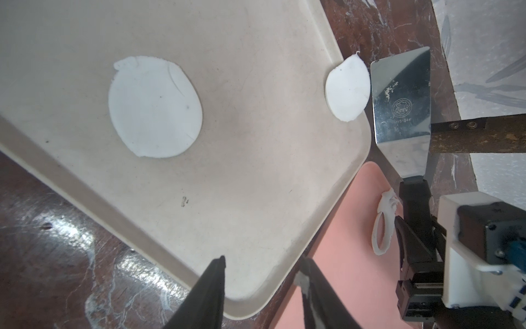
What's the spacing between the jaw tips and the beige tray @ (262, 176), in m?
0.099 m
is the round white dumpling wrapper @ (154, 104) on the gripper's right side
no
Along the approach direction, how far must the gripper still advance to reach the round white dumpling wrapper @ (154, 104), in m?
0.077 m
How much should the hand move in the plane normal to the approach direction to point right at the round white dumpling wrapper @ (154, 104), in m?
0.078 m to the left, 0.063 m up
